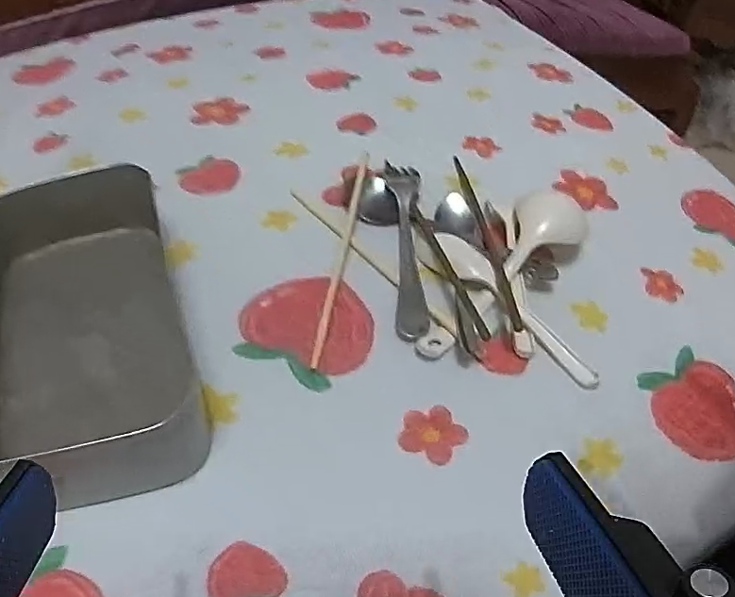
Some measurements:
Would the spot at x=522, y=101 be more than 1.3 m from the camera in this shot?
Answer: no
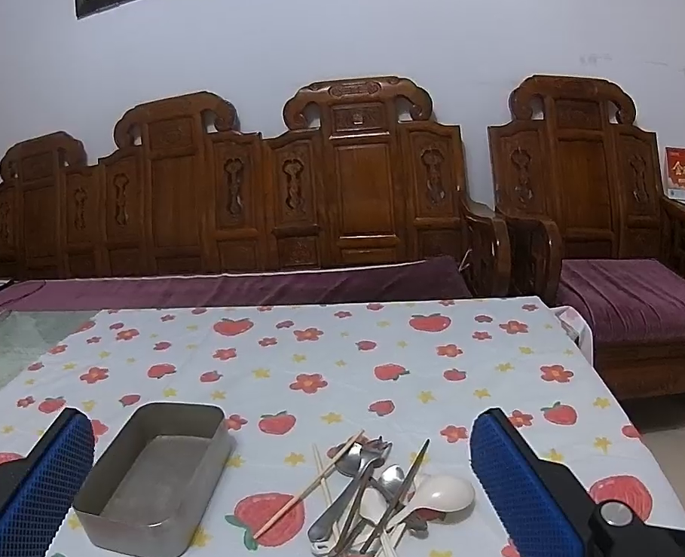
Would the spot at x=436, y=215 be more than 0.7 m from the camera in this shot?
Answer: yes
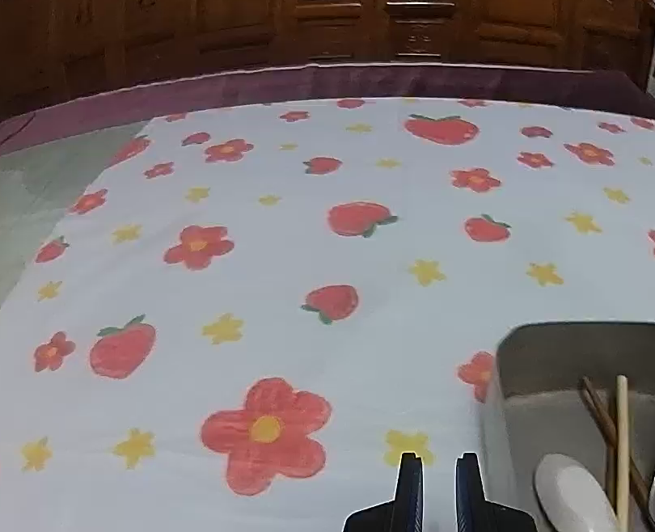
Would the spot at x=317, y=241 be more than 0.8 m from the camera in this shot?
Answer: no
